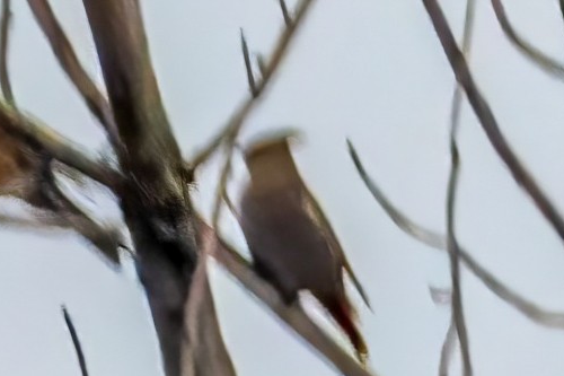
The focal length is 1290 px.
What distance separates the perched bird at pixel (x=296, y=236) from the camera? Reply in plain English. 88.6 cm or so.
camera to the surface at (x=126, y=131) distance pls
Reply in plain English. The depth is 78.8 cm.
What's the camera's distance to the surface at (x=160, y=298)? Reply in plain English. That's 79.4 cm.
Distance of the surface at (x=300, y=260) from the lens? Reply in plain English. About 88.0 cm.
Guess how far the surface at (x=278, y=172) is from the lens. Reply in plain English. I'd say 89.7 cm.
